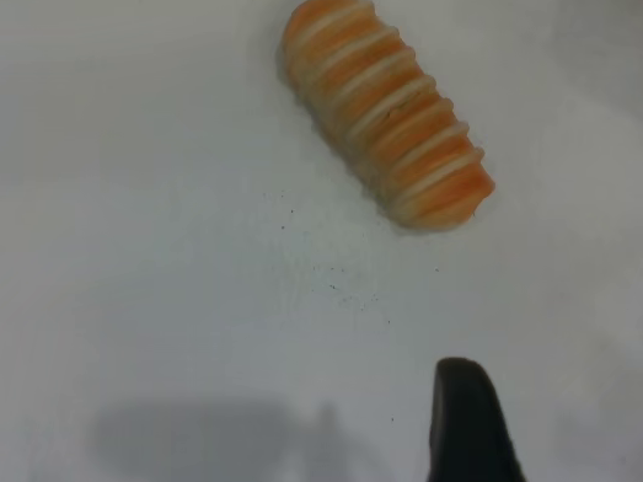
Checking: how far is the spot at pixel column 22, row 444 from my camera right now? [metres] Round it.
0.37m, roughly.
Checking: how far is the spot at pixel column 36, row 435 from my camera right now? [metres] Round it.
0.37m, roughly.
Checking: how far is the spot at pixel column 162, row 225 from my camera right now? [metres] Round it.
0.40m, roughly.
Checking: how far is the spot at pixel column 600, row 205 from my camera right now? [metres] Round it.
0.44m, roughly.
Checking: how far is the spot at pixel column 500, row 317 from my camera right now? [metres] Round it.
0.41m, roughly.
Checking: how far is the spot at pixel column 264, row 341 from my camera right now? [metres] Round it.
0.39m, roughly.
